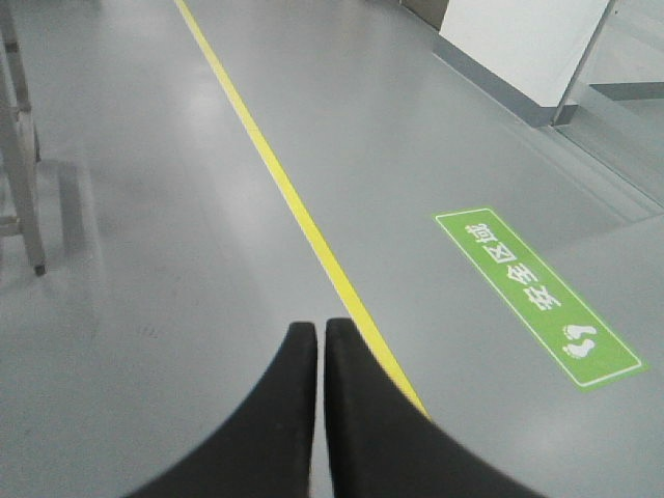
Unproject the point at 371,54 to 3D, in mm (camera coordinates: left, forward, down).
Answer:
(-326, 3113, -1041)

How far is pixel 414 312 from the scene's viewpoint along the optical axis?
59.58 inches

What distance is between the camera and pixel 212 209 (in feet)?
5.700

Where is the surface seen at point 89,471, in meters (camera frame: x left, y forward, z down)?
(0.459, 1.035, 0.495)

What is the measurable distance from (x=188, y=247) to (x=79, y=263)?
11.95 inches

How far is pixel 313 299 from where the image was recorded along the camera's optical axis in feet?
4.894

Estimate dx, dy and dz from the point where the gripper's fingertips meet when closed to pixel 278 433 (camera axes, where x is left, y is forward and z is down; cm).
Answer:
(0.6, -4.9, -0.1)

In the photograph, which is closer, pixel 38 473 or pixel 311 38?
pixel 38 473

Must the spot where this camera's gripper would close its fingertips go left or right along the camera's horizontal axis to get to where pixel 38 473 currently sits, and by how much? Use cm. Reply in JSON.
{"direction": "left", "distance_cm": 55.3}

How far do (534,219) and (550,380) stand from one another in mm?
788

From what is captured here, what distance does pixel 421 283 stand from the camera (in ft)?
5.306

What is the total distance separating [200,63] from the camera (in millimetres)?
2609

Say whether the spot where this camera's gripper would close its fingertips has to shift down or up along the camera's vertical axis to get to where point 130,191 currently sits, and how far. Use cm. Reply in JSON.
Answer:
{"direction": "up", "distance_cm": 14.7}

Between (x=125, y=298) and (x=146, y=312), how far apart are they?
3.17 inches

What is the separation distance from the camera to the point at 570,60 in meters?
2.456

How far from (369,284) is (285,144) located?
32.40 inches

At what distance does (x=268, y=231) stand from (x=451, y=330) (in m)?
0.655

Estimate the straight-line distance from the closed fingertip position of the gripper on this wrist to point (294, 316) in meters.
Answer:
1.328

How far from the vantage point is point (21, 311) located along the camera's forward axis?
4.286 feet

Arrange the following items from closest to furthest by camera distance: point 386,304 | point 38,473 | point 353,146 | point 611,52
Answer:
1. point 38,473
2. point 386,304
3. point 353,146
4. point 611,52

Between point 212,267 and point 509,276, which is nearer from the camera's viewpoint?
point 212,267

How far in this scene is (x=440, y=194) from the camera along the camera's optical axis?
2.036 m

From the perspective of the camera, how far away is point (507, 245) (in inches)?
72.73

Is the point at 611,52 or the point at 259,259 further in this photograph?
the point at 611,52

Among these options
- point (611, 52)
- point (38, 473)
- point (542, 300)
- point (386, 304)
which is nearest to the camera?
point (38, 473)

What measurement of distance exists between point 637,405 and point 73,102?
88.41 inches

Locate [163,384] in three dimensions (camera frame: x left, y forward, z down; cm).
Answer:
(36.3, 120.7, 37.3)
